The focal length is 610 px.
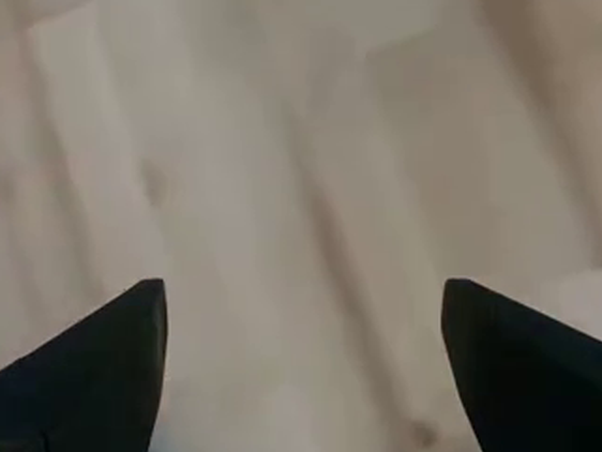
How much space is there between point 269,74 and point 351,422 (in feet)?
0.654

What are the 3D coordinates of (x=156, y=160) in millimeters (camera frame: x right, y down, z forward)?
(-84, -38, 348)

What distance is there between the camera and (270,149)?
343 mm

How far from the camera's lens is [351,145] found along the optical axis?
340mm

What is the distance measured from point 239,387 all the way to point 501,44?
0.781 ft

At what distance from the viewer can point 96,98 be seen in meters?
0.349

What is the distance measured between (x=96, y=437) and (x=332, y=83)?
0.292 m

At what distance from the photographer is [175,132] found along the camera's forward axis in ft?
1.137

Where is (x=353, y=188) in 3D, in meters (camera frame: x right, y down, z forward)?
(0.028, -0.021, 0.341)

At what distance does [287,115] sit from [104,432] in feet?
0.932

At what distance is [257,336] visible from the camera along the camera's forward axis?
346 mm

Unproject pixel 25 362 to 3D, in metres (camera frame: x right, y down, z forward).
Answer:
(-0.033, 0.016, 0.071)

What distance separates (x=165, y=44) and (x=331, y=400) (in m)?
0.223

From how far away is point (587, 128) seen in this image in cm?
33.2

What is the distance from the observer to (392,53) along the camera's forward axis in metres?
0.338

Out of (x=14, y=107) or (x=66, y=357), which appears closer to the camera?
(x=66, y=357)

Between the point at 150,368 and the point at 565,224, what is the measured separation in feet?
0.959

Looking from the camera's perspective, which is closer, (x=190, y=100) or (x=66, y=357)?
(x=66, y=357)

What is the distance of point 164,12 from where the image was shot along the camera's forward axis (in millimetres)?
346

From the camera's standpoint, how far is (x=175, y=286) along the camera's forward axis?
348 mm

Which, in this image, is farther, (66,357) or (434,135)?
(434,135)
